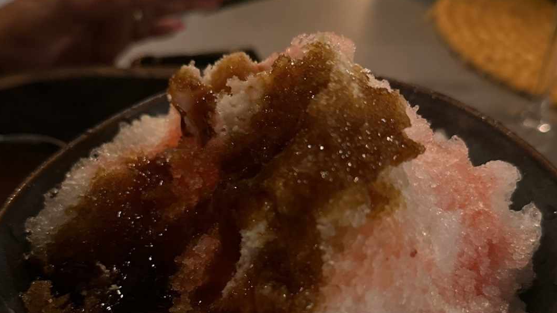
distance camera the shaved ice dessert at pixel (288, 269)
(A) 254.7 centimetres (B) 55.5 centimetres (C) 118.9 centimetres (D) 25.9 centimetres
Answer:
D
